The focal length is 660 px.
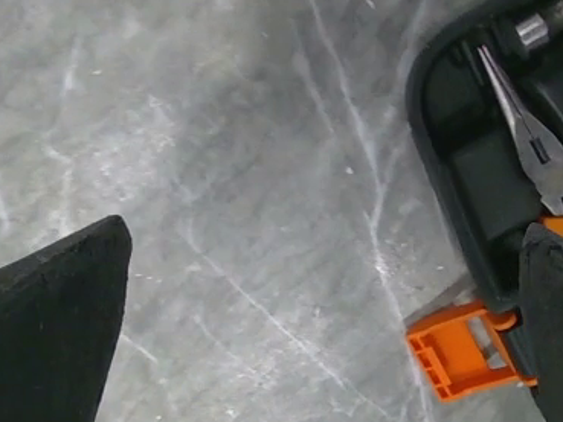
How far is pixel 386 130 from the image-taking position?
26.4 centimetres

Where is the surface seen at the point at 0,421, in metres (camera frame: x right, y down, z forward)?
(-0.040, 0.030, 0.102)

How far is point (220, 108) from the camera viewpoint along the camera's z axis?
0.856 feet

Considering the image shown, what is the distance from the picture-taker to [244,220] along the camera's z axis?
10.72 inches

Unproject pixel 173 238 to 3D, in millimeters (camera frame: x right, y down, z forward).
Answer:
(-43, 11, 274)

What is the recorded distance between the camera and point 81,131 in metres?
0.263

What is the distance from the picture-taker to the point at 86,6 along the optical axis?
25.1 cm

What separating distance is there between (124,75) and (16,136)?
1.88 inches

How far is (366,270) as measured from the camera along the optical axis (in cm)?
27.8

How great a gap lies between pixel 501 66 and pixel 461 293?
0.327ft

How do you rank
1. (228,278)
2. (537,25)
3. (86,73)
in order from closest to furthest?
(537,25), (86,73), (228,278)

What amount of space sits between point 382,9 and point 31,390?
0.195 meters

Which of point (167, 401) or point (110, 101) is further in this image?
point (167, 401)

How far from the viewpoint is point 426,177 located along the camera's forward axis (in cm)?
26.9

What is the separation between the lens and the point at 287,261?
0.908 feet

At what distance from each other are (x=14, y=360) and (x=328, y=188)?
178 millimetres

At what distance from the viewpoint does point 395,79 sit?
0.259 meters

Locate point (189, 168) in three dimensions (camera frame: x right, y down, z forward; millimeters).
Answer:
(-36, -17, 267)

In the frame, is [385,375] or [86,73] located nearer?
[86,73]

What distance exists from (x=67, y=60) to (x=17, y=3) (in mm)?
27

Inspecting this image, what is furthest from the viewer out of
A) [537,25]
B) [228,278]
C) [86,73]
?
[228,278]

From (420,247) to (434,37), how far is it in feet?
0.288

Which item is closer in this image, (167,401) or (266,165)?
(266,165)
